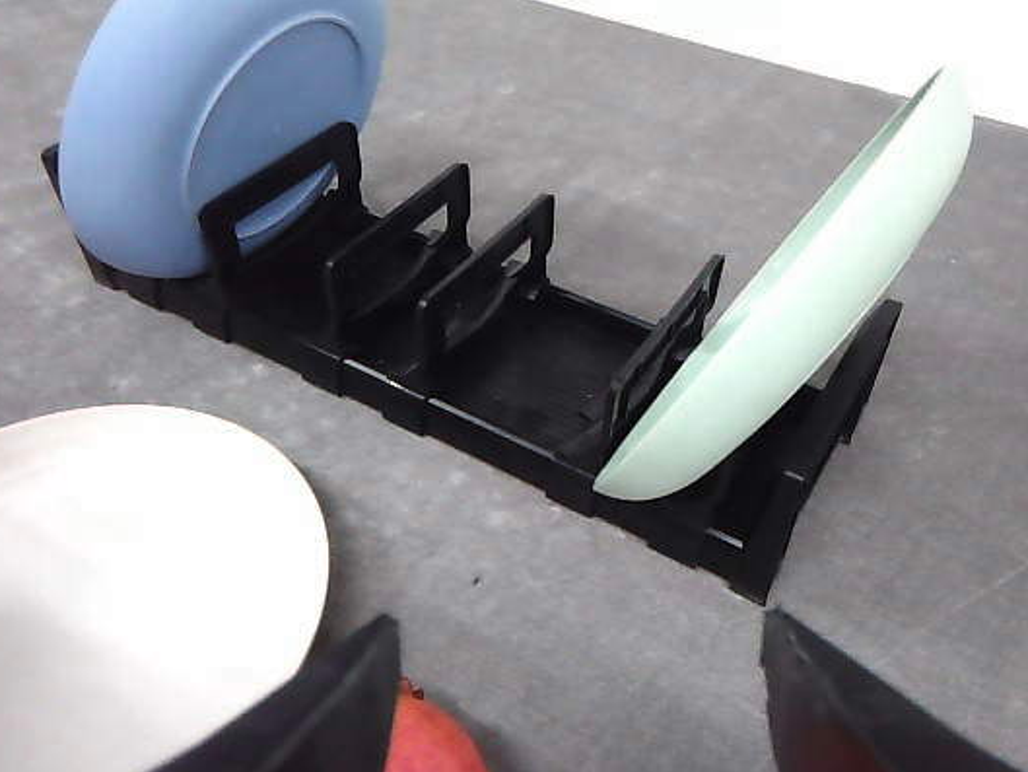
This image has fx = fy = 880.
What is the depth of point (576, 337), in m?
0.463
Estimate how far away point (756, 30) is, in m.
0.701
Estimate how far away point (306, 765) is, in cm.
8.9
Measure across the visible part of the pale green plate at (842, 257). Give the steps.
Actual size ≈ 16.1 cm
Edge pixels: (636, 498), (968, 109)
Size in the image = √((968 - 636)² + (498 - 109)²) = 511 px
